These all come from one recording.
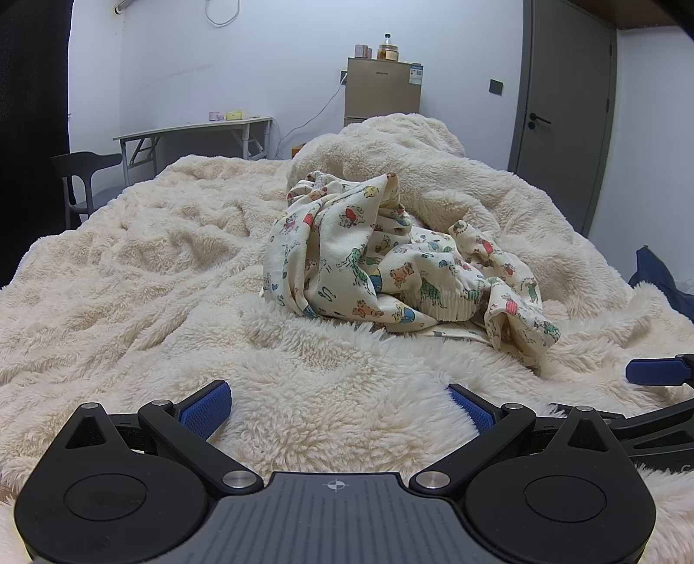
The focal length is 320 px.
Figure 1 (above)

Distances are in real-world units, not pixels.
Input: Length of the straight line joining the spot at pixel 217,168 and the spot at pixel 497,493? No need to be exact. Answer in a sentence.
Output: That's roughly 1243 millimeters.
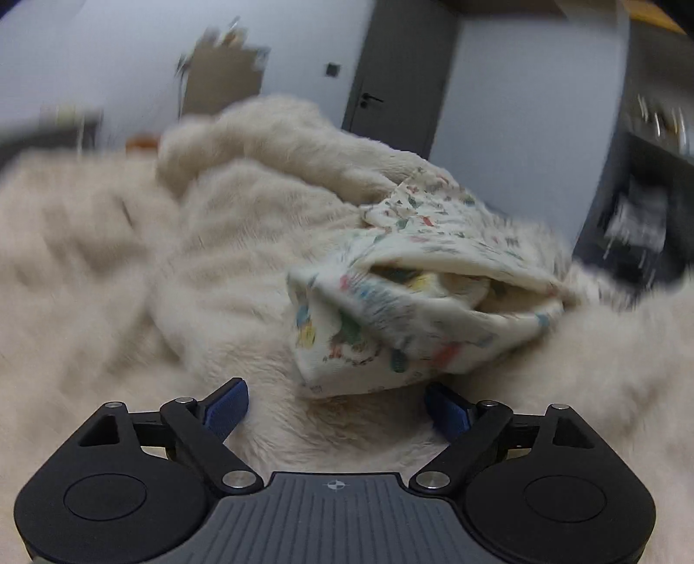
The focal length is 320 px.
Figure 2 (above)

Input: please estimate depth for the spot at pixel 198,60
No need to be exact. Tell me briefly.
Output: Around 977 millimeters.
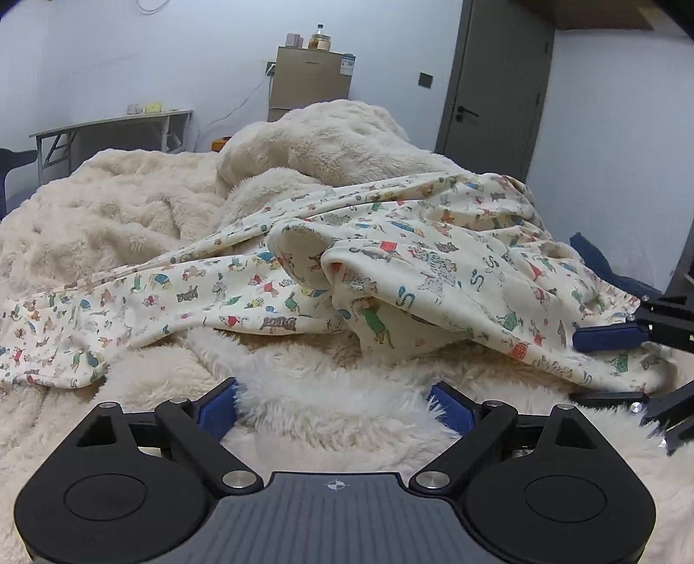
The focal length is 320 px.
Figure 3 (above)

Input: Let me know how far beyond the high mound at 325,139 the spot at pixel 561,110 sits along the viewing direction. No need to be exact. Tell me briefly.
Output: Roughly 1085 millimeters.
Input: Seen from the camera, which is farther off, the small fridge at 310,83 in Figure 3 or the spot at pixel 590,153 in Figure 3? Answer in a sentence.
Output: That's the spot at pixel 590,153 in Figure 3.
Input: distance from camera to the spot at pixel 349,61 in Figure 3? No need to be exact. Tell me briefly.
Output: 1128 millimeters from the camera.
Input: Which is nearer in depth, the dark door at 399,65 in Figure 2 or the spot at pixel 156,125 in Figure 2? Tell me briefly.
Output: The spot at pixel 156,125 in Figure 2.
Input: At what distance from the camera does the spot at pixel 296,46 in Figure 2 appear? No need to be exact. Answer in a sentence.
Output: The camera is 1412 millimeters from the spot at pixel 296,46 in Figure 2.
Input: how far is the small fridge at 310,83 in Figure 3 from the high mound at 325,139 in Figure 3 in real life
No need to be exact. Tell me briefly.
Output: Straight line: 1038 millimeters.
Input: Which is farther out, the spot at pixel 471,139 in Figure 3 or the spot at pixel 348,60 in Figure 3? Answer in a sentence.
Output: The spot at pixel 471,139 in Figure 3 is deeper.
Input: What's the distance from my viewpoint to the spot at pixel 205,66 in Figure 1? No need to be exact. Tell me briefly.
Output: 1490 millimeters or so.
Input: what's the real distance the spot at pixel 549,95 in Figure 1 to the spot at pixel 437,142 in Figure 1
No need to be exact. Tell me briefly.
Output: About 1669 millimeters.
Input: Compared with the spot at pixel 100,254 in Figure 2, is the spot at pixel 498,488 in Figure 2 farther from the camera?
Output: no
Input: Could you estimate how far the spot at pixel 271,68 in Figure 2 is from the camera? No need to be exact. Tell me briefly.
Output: Depth: 1441 millimeters.
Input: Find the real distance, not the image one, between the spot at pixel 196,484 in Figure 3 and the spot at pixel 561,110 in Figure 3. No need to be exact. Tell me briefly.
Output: Somewhere around 2507 millimeters.
